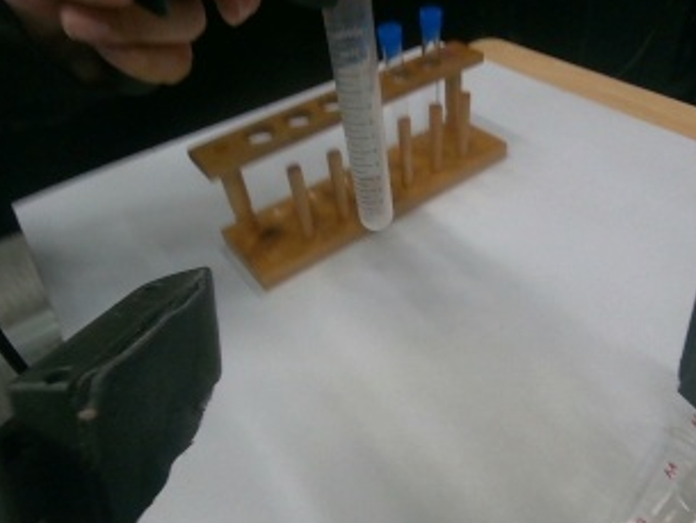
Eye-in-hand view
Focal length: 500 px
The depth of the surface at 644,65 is 138.3 cm.
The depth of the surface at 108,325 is 7.2 cm.
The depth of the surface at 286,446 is 26.2 cm.
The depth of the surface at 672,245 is 32.4 cm.
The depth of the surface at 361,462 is 25.0 cm.
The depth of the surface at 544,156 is 42.1 cm.
